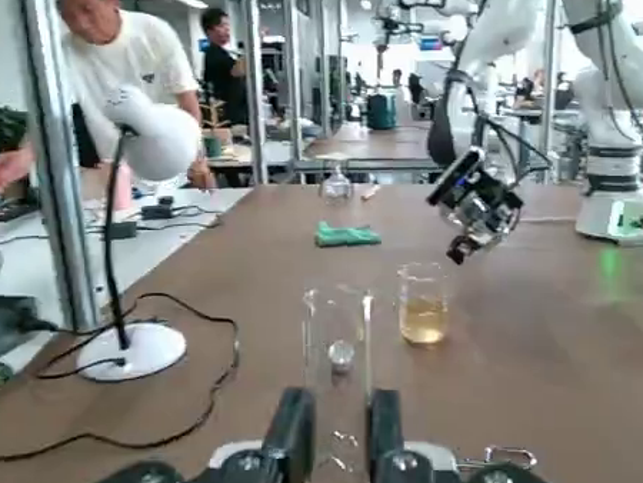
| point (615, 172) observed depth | 117.9 centimetres |
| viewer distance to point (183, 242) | 135.6 centimetres |
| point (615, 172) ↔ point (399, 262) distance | 53.4 centimetres |
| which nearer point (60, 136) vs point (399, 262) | Point (60, 136) |
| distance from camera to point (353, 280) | 103.9 centimetres |
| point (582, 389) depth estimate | 63.9 centimetres |
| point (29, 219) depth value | 166.2 centimetres |
